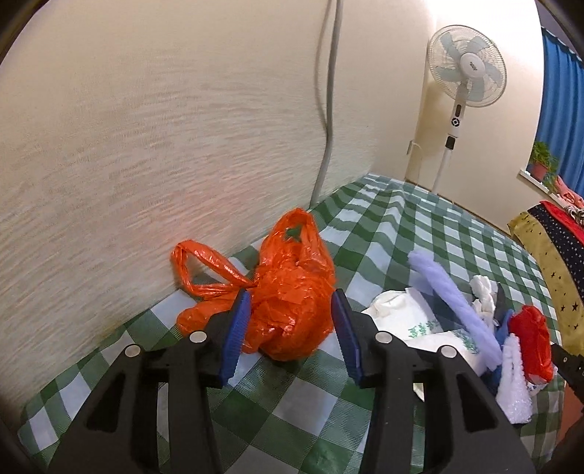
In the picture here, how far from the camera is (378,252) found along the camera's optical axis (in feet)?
0.787

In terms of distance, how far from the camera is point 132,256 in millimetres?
123

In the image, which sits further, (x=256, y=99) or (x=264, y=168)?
(x=264, y=168)

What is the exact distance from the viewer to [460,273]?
24.1 centimetres

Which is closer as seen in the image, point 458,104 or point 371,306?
point 371,306

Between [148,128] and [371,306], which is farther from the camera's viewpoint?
[371,306]

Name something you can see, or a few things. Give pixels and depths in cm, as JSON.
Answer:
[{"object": "orange bag", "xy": [288, 288], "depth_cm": 13.1}]

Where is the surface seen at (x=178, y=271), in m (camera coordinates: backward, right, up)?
(-0.149, -0.082, -0.025)

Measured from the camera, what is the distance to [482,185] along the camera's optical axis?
1032mm

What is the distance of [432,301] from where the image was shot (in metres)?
0.198

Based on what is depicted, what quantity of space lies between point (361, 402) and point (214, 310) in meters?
0.114

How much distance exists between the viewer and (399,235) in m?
0.287

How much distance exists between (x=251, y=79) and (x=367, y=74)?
24.7cm

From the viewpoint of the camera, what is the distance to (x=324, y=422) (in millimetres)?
105

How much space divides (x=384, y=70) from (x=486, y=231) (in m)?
0.379

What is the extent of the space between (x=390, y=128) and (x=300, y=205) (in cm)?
43.9

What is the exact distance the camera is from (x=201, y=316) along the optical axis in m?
0.116

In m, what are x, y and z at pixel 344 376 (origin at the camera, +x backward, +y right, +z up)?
(-0.133, 0.037, -0.096)
